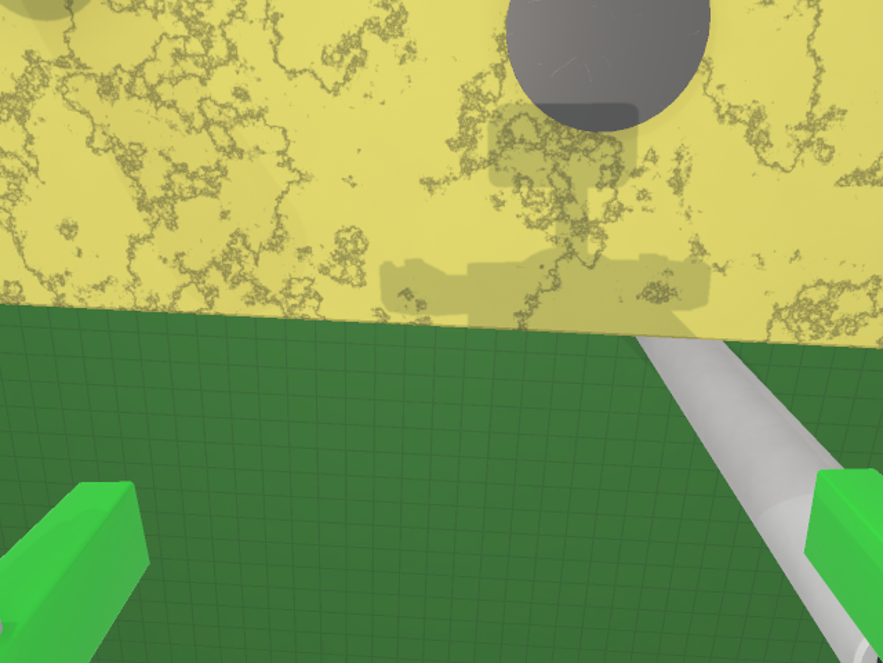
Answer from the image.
With the gripper as reference, the coaster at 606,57 sits to the right.
Depth aside, aligning with the point at 261,163 needs a move of 0.107 m to the left and 0.016 m up.
Aligning the TCP with the point at 834,268 requires a shift to the right.
To bring the fingertips to the point at 584,79, the gripper must move 0.063 m to the right, 0.060 m up and 0.296 m forward.
Along where the gripper points, the separation between its tips and the coaster is 0.296 m.
